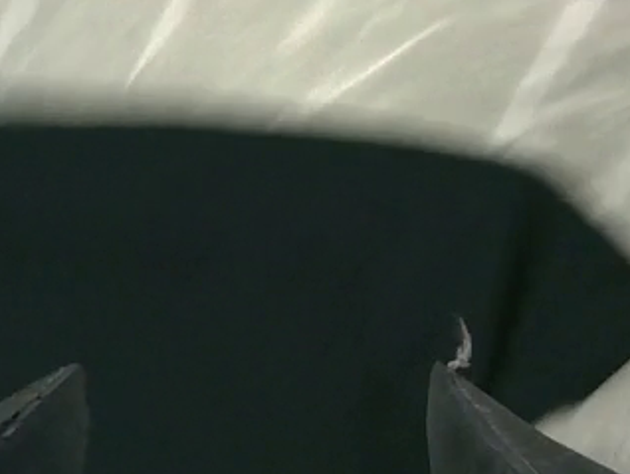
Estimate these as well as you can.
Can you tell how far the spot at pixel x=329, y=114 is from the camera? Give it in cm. It's about 30.8 cm away.
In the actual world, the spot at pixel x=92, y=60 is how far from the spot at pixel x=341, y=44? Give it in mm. 108 mm
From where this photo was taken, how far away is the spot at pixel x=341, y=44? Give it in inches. 12.3 in.
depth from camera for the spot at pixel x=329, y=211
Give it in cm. Its depth is about 30.2 cm.
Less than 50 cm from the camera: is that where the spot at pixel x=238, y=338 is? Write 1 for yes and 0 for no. 1
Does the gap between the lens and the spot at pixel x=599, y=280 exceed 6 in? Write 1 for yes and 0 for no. 1
